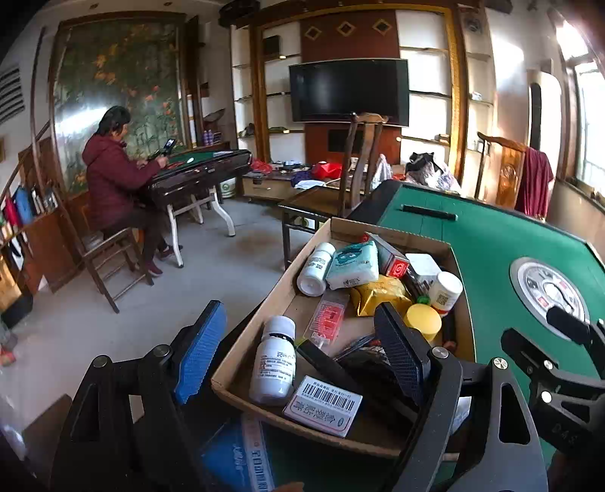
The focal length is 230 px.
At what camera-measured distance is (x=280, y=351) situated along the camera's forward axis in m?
0.170

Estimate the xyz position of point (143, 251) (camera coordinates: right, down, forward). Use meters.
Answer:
(-1.142, 0.028, 1.432)

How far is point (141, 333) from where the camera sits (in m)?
1.089

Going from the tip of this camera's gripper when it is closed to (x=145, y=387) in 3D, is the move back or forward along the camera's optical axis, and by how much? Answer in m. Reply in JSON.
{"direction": "back", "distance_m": 0.079}

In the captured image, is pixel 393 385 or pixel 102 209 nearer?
pixel 393 385

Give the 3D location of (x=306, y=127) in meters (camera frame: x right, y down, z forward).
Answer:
(0.076, -1.349, 2.378)

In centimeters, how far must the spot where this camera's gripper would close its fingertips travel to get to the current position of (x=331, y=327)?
9.8

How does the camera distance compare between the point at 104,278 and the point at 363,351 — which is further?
the point at 104,278

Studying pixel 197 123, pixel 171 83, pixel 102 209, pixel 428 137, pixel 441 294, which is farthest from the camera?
pixel 197 123

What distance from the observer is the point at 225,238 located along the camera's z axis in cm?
200.8

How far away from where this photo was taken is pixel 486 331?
0.204 metres

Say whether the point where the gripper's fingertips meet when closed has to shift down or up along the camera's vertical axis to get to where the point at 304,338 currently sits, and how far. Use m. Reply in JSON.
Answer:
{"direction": "down", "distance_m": 0.042}

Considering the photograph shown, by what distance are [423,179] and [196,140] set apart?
2.899 meters

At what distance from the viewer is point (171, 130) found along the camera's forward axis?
2430mm

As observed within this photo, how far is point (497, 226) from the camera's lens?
0.436 m

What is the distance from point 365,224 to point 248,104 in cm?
287.8

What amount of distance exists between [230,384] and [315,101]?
2.501 m

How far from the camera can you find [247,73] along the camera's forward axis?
226.2 cm

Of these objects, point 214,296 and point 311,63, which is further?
point 311,63

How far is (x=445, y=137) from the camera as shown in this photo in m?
1.695

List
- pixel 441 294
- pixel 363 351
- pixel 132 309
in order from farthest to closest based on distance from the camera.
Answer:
pixel 132 309, pixel 441 294, pixel 363 351

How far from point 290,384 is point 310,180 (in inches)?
81.23

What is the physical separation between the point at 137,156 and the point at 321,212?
2.445 metres

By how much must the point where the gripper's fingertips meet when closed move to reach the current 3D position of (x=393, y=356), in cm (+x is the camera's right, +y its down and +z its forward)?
(4.0, 1.1, -4.6)

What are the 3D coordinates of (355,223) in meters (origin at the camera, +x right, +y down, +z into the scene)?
(0.087, -0.037, 0.355)

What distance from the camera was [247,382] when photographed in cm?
17.6

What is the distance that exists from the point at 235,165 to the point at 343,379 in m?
1.705
